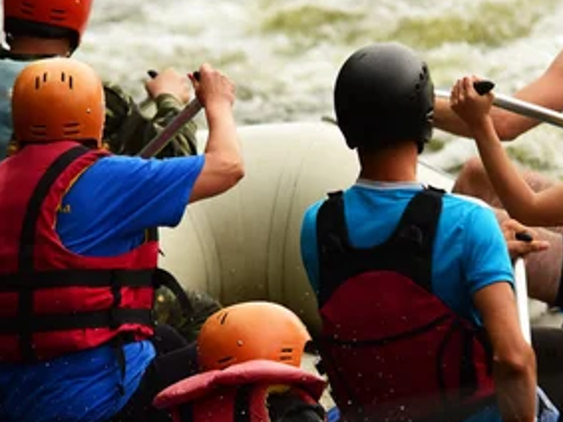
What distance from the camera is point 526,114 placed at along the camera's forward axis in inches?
326

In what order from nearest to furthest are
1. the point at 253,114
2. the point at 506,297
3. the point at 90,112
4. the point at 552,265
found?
the point at 506,297
the point at 90,112
the point at 552,265
the point at 253,114

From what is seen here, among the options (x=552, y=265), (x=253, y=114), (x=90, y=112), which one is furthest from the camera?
(x=253, y=114)

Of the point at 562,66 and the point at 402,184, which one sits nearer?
the point at 402,184

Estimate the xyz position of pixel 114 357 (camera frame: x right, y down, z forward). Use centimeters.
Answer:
(-36, 32, 822)

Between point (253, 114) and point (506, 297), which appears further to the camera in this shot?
point (253, 114)

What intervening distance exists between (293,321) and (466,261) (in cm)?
159

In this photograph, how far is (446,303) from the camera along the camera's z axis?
6.74m

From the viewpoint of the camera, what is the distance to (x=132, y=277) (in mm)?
8175

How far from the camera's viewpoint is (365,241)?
680cm

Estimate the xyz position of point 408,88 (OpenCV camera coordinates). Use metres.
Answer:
(0.23, -0.22, 6.76)

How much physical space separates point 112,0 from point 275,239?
472 inches

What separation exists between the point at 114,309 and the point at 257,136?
9.95 ft

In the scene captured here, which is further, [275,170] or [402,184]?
[275,170]

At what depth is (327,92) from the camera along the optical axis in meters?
18.8

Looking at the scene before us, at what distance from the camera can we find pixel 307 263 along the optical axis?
7024 mm

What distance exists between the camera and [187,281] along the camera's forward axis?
10636mm

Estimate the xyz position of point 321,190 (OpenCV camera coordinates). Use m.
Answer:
(0.11, -0.06, 10.80)

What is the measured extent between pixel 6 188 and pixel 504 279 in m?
1.66

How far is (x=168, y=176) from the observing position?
25.9ft

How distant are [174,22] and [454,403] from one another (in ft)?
48.5

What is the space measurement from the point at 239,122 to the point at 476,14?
234 centimetres

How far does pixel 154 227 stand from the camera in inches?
321
